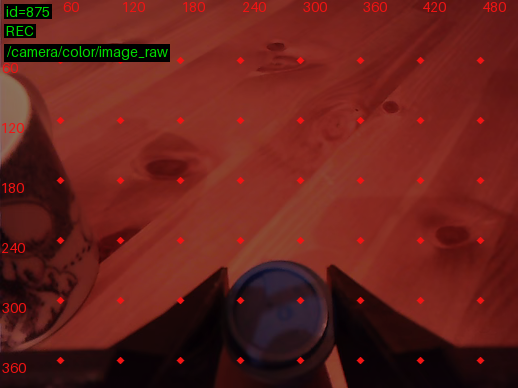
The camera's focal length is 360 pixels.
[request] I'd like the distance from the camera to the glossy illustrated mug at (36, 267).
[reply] 12.2 centimetres
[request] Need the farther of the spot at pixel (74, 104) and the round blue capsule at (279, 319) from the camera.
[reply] the spot at pixel (74, 104)
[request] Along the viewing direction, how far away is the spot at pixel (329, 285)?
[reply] 11.6 centimetres
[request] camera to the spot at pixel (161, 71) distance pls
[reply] 27.2 centimetres
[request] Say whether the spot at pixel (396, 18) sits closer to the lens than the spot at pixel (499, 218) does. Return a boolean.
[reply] false
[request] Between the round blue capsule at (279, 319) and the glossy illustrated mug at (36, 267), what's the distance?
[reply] 8.2 centimetres
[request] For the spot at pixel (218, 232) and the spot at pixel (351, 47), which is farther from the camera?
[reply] the spot at pixel (351, 47)
